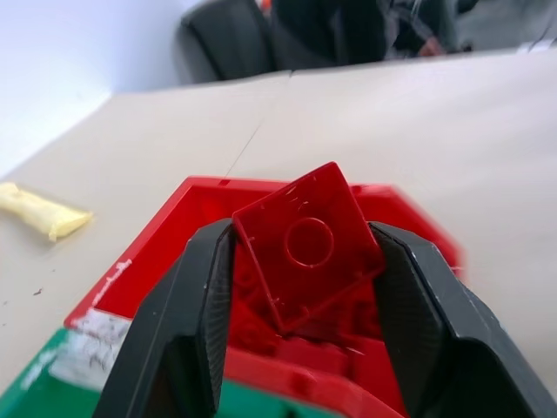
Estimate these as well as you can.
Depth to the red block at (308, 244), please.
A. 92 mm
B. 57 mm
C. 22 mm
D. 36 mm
A.
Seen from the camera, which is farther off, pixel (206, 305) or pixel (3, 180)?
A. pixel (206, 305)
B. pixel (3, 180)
B.
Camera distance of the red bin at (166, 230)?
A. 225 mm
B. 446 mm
A.
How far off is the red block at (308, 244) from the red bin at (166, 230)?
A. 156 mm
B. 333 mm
A.
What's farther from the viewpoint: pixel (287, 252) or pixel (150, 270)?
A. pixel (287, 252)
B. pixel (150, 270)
B.
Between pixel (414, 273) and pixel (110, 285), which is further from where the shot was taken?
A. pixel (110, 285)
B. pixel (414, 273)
A.
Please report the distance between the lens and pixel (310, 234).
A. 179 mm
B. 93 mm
B.
